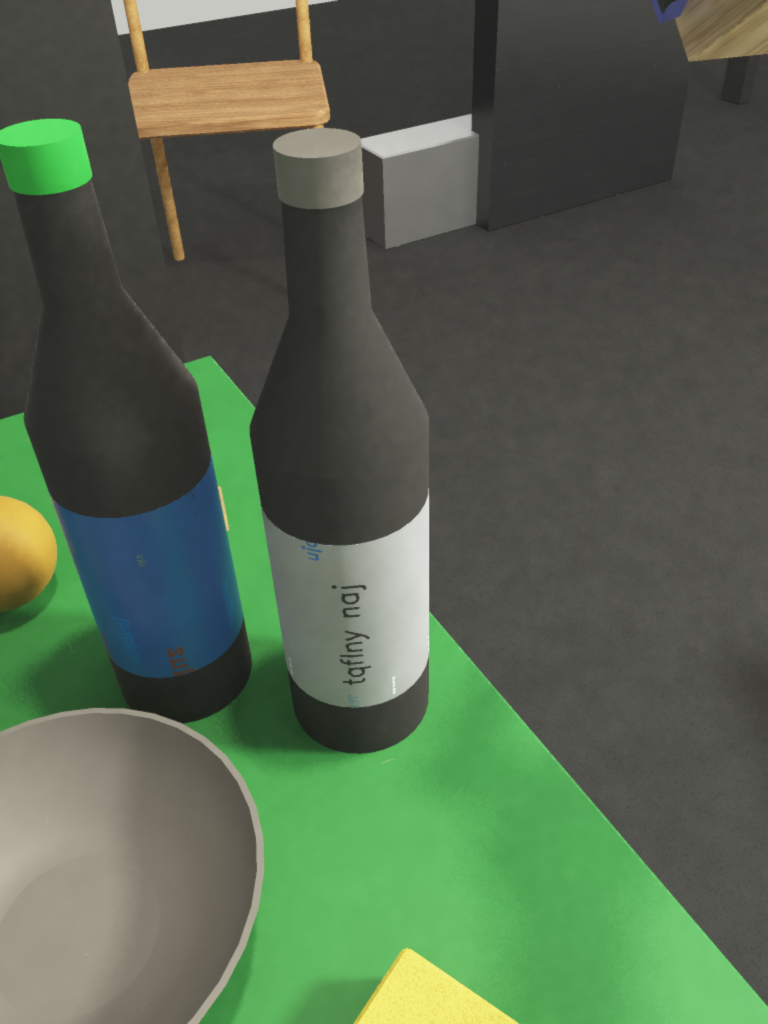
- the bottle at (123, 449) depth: 1.2 ft
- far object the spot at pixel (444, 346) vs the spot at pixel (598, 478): The spot at pixel (444, 346)
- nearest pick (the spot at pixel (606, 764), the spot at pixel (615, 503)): The spot at pixel (606, 764)
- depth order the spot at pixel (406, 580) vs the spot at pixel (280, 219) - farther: The spot at pixel (280, 219)
